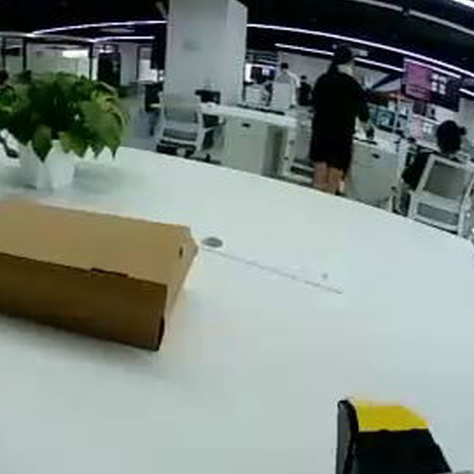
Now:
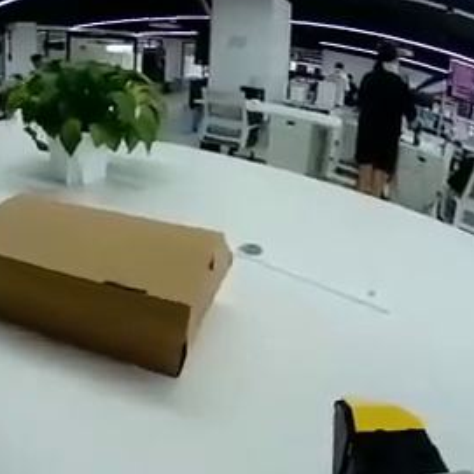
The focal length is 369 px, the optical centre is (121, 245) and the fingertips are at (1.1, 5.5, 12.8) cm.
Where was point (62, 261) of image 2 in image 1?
[50, 253]
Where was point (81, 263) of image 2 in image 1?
[67, 254]
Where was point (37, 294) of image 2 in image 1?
[29, 284]
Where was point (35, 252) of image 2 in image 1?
[25, 247]
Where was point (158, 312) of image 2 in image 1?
[138, 294]
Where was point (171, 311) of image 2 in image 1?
[151, 292]
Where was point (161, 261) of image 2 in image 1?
[138, 251]
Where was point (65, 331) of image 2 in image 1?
[52, 316]
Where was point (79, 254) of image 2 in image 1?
[64, 247]
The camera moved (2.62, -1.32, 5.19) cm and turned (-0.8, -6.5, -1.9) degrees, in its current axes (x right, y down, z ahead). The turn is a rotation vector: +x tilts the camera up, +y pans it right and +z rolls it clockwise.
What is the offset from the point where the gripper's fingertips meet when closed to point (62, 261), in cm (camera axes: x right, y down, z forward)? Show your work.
In image 1: (50, 253)
Lens distortion: small
Corrected for the turn = (50, 253) rotated by (0.8, 6.5, 1.9) degrees = (93, 246)
Shift in x = 93 - 62 = 31 px
Pixels from centre = 93 - 121 = -28 px
Depth = (focal length * move right - pixels from centre * move ahead) / shift = (369 * 2.62 - (-28) * 5.19) / 31 = (966.78 - (-145.32)) / 31 = 1112.1 / 31 = 35.9 cm
Right of the camera = (x - centre x) * depth / focal length = (62 - 121) * 35.9 / 369 = -5.7 cm
Down from the camera = (y - centre y) * depth / focal length = (261 - 245) * 35.9 / 369 = 1.6 cm
From the fingertips = (right, down, depth) - fingertips = (-5.7, 1.6, 35.9) - (1.1, 5.5, 12.8) = (-6.8, -3.9, 23.1) cm
Would the fingertips close on that exact spot? no
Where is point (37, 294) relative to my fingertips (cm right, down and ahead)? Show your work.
In image 1: (29, 284)
Lens distortion: small
Corrected for the turn = (29, 284) rotated by (0.8, 6.5, 1.9) degrees = (71, 276)
Shift in x = 71 - 37 = 34 px
Pixels from centre = 71 - 121 = -50 px
Depth = (focal length * move right - pixels from centre * move ahead) / shift = (369 * 2.62 - (-50) * 5.19) / 34 = (966.78 - (-259.5)) / 34 = 1226.28 / 34 = 36.1 cm
Right of the camera ~ -8.4 cm
Down from the camera ~ 5.0 cm
From the fingertips = (right, down, depth) - fingertips = (-8.4, 5.0, 36.1) - (1.1, 5.5, 12.8) = (-9.5, -0.5, 23.3) cm
Would the fingertips close on that exact spot? no
